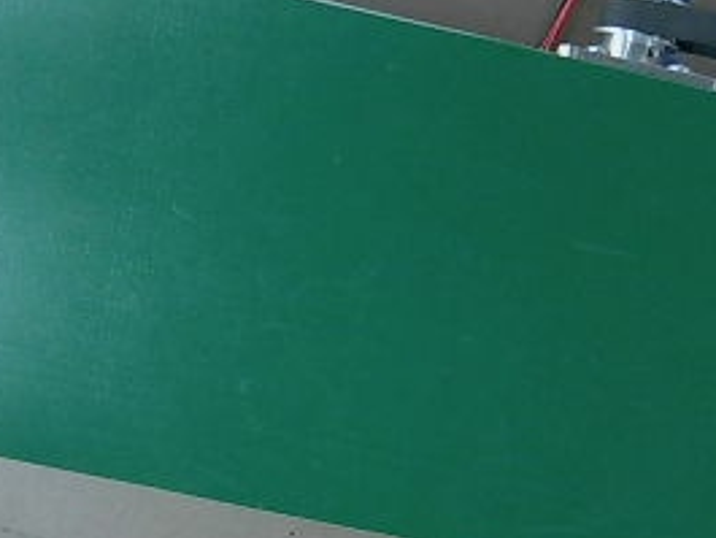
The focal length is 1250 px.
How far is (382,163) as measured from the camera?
36.4cm

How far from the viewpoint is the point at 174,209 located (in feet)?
1.210

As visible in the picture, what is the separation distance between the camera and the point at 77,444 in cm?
37.1

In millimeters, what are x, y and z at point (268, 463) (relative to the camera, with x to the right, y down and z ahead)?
(-26, 57, 369)

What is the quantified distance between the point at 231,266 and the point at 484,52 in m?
0.095

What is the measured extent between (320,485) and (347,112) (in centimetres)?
10.9

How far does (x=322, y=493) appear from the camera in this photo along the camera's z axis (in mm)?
368

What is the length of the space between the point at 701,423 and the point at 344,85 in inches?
5.65

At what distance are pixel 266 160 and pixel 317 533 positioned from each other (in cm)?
14.7

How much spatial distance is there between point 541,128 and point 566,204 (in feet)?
0.074

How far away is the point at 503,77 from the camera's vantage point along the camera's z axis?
0.361 m

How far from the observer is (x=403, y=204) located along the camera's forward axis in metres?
0.365

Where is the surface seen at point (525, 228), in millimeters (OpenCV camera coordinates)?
(49, -12, 363)

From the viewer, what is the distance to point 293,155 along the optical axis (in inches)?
14.41

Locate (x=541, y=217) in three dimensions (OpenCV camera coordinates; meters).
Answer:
(0.053, -0.015, 0.362)

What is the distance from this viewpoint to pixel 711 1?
42.5 cm

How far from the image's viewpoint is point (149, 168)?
1.211 ft

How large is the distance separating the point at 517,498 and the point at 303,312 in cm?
8.4
